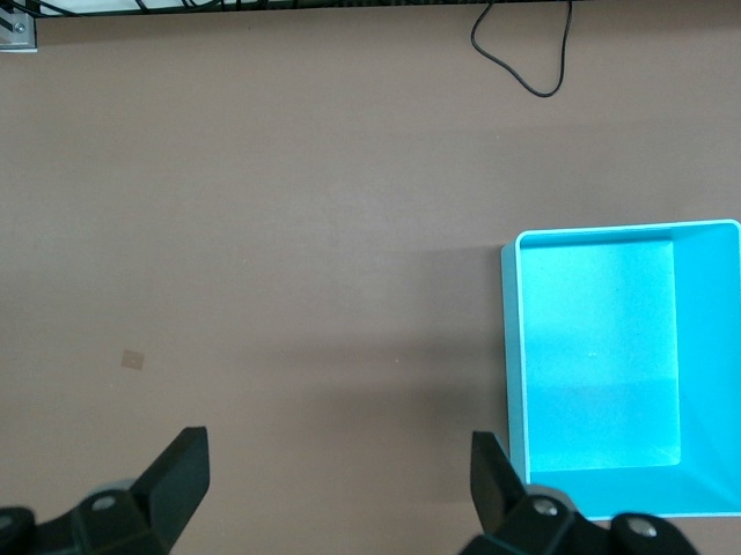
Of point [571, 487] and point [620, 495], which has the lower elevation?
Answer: Point [571, 487].
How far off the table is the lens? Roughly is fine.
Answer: 585 millimeters.
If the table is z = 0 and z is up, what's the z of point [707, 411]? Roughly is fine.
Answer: 44 millimeters.
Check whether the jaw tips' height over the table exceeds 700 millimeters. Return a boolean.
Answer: False.
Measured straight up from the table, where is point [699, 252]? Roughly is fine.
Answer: 41 millimeters.
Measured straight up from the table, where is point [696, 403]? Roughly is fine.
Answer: 26 millimeters.
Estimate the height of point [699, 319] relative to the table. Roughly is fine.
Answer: 36 millimeters.
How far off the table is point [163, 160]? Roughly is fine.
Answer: 0 millimeters.
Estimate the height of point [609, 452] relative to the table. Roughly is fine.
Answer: 0 millimeters.
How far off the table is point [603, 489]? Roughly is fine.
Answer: 42 millimeters.
